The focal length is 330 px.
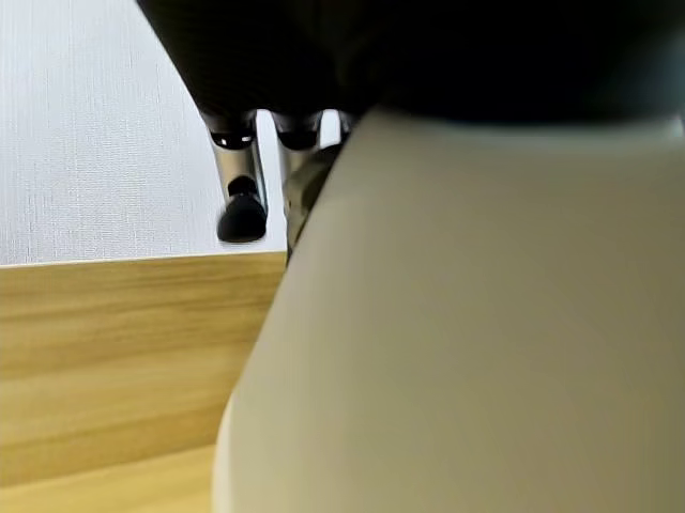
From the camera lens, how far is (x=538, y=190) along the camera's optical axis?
0.206ft

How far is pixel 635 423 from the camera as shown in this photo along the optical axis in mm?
56

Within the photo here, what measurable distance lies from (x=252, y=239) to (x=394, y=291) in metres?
0.11

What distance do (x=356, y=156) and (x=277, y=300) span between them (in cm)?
5.4

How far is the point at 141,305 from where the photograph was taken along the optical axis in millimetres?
101

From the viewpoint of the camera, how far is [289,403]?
7.8 cm

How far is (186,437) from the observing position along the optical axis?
9.8 centimetres

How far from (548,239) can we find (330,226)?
4.3cm

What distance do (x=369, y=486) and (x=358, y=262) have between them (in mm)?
45

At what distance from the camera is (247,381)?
0.276 ft

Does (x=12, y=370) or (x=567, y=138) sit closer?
(x=567, y=138)

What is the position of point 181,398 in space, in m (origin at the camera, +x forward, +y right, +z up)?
(0.091, -0.047, -0.034)

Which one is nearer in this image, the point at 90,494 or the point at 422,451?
the point at 422,451

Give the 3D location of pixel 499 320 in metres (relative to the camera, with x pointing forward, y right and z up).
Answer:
(0.060, 0.027, -0.008)

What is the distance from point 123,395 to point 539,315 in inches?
4.11

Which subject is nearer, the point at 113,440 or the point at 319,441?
the point at 319,441

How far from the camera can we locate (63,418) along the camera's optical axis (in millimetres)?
89

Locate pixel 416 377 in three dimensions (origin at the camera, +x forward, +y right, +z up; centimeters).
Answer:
(5.8, 1.2, -1.8)

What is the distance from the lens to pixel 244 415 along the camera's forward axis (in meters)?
0.08

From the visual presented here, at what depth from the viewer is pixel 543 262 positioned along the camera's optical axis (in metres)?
0.06

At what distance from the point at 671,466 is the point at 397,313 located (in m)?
0.05
